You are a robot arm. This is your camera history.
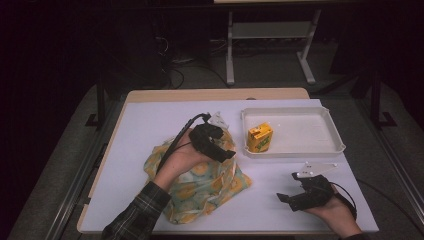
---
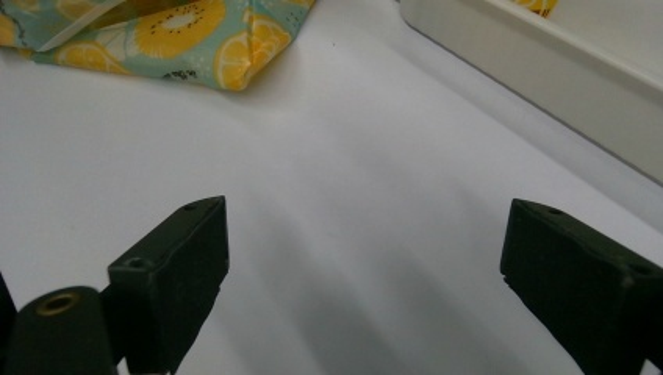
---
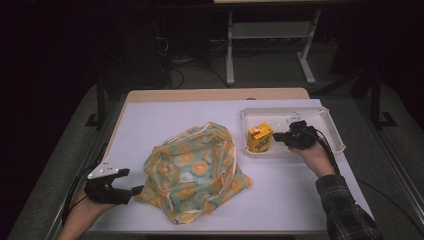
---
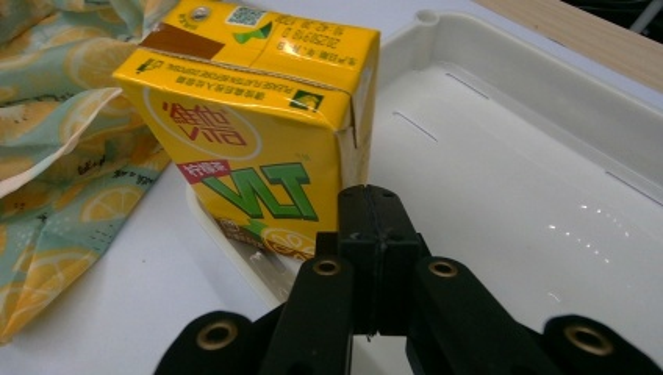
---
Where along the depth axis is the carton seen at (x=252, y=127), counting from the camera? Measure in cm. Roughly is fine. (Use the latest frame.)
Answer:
9
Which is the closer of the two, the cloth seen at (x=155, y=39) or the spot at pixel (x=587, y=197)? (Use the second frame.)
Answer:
spot at pixel (x=587, y=197)
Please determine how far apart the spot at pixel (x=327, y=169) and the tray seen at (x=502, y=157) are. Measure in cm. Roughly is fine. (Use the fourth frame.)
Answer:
15
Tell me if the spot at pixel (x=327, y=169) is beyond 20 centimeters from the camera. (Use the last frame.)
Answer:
No
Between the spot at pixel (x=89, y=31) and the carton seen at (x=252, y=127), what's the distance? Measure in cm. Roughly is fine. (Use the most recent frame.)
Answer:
27
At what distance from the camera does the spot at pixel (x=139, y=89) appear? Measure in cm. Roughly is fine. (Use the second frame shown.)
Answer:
18
